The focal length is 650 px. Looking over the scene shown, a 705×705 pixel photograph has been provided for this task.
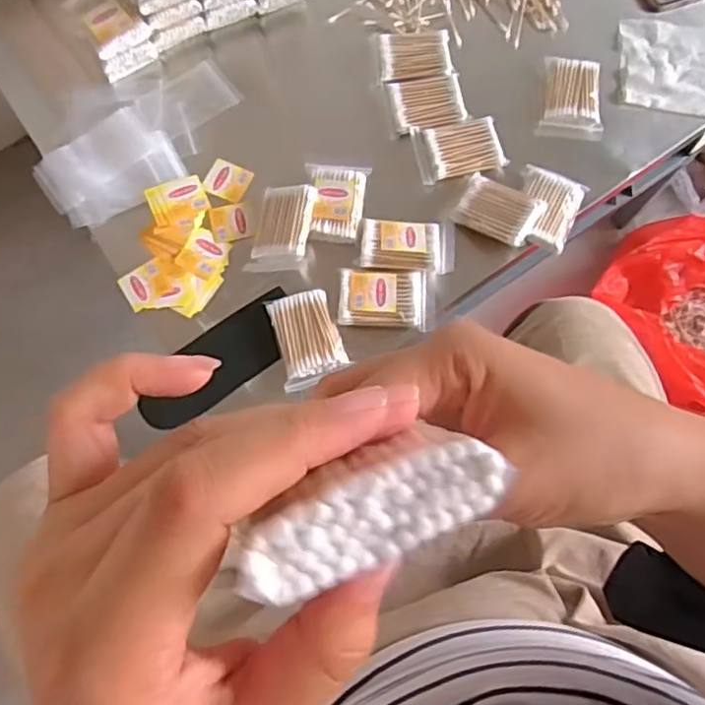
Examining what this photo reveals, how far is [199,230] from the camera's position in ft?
2.076

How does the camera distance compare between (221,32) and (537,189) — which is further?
(221,32)

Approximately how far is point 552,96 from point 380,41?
19.2cm

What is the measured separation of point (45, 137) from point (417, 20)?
416 mm

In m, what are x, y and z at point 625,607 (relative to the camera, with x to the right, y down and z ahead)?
(0.118, 0.109, 0.291)

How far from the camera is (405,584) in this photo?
47.3 cm

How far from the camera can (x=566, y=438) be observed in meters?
0.204

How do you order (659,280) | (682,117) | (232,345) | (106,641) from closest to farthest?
(106,641) → (232,345) → (682,117) → (659,280)

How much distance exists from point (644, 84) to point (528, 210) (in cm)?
22.1

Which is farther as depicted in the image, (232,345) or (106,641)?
(232,345)

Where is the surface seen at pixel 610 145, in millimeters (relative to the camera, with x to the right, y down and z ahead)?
(273, -219, 670)

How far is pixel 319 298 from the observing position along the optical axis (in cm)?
60.5

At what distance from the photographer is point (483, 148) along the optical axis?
644 mm

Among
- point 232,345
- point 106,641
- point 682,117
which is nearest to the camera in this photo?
point 106,641

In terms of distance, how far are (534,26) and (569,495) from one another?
65.6cm

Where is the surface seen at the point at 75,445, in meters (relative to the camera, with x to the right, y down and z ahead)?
(-0.075, 0.025, 0.181)

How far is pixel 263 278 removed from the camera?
61.9 centimetres

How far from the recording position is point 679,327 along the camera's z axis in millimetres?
1050

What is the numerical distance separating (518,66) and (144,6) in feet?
1.269

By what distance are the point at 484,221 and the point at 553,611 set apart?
353 millimetres

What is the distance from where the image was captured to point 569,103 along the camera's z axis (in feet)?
2.168

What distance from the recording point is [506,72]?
2.181 ft

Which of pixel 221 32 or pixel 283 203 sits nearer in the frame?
pixel 283 203
